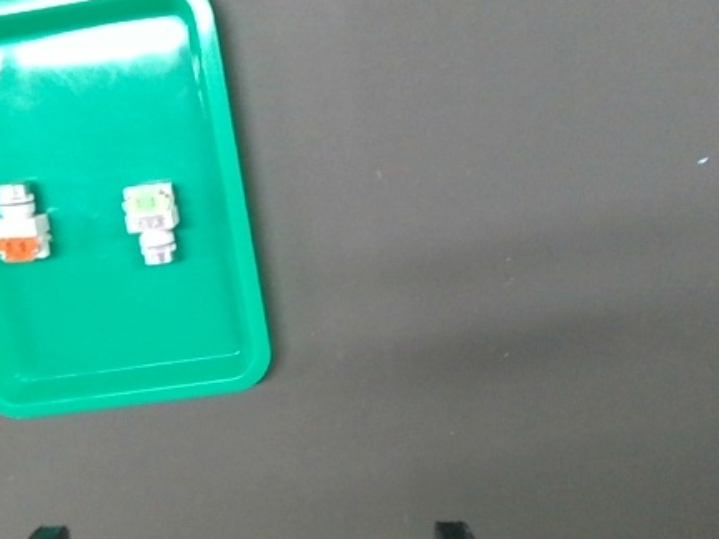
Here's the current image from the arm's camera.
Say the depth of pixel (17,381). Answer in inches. 21.6 in
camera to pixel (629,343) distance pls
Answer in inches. 23.3 in
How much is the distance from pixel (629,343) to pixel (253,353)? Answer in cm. 33.2 cm
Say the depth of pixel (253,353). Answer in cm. 53.8 cm
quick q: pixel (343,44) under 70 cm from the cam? Yes
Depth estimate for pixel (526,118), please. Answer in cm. 53.7 cm
